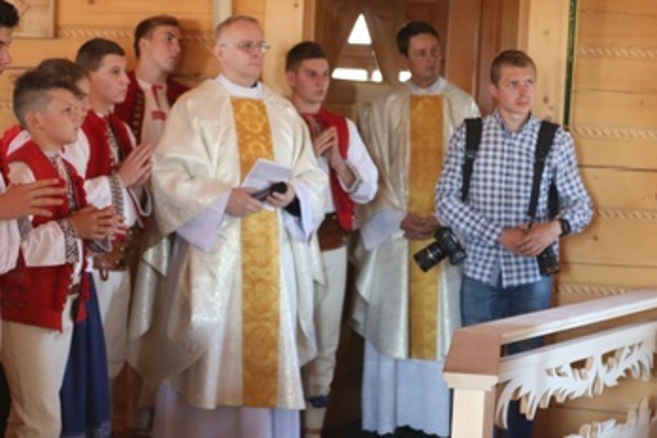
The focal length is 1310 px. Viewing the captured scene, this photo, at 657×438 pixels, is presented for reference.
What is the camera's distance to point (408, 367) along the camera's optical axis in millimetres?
5678

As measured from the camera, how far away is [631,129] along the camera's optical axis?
17.9 ft

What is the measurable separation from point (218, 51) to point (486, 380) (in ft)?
6.81

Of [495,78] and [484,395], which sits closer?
[484,395]

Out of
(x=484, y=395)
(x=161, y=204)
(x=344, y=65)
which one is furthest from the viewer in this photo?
(x=344, y=65)

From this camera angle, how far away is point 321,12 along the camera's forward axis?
6019mm

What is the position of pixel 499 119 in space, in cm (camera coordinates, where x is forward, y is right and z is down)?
(519, 67, -39)

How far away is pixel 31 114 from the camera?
3883 mm

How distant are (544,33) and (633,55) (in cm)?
38

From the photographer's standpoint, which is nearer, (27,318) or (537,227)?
(27,318)

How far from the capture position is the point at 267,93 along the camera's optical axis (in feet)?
16.6

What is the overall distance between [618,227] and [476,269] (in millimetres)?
690

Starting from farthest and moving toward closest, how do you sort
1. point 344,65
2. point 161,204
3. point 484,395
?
point 344,65
point 161,204
point 484,395

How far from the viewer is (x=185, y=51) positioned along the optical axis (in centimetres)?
559

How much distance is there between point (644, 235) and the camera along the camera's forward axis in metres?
5.45

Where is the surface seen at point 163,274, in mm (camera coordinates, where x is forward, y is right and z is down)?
(5146, -652, 220)

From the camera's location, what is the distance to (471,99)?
576cm

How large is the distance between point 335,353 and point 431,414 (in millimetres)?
569

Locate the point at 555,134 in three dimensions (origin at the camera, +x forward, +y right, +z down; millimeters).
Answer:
(5124, 883, -327)

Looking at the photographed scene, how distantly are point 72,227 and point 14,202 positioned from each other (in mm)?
505

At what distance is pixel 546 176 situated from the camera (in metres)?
5.13

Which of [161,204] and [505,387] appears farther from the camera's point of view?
[161,204]

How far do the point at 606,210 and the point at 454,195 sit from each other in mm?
708
